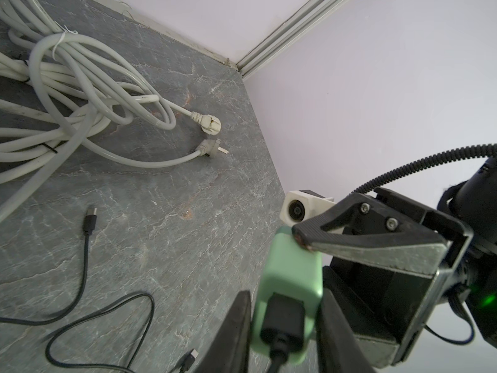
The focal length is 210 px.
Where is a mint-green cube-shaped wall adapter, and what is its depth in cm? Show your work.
Position in the image: (292, 272)
Edges: (258, 287), (319, 302)
Size in pixels = √((319 - 258)² + (302 - 287)²) = 63 px
Actual size ≈ 2.4 cm
Depth = focal length × actual size / size in pixels = 210 × 2.4 / 63 = 8.0 cm
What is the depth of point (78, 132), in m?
0.180
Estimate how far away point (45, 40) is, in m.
0.182
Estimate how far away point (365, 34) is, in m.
0.497
